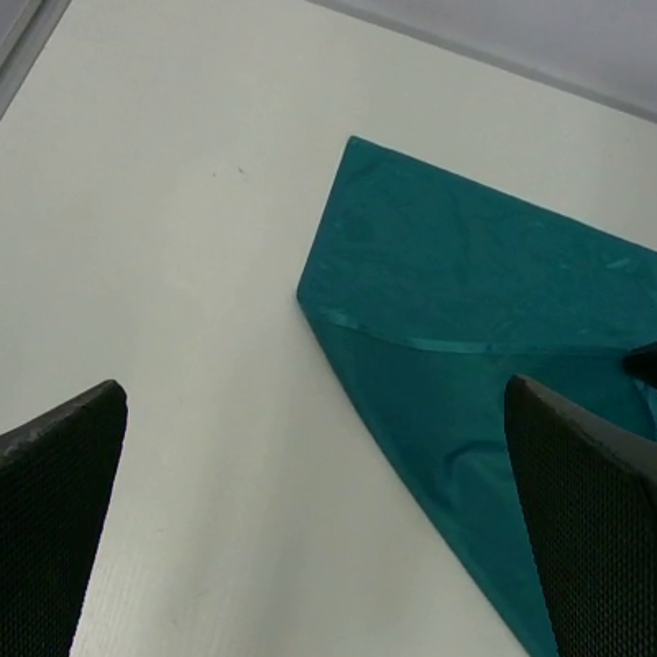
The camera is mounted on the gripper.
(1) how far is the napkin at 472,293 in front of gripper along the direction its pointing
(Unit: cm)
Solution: 27.4 cm.
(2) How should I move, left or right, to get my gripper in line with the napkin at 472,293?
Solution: Right.
